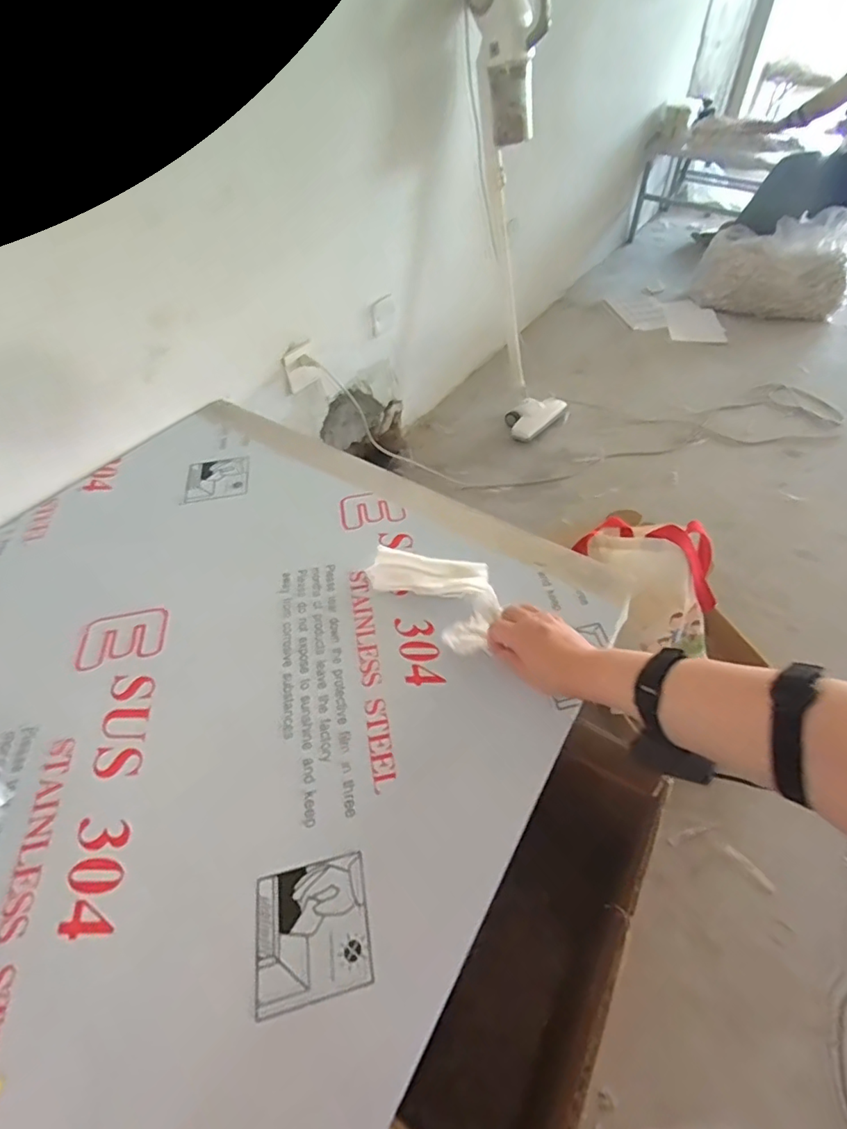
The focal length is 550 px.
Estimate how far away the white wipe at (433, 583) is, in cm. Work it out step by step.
Endpoints: (374, 557), (488, 644)
Actual span ≈ 17.9 cm
Span in the image = √((488 − 374)² + (644 − 557)²) = 143 px
Depth = focal length × actual span / span in the image = 550 × 17.9 / 143 = 68.8 cm
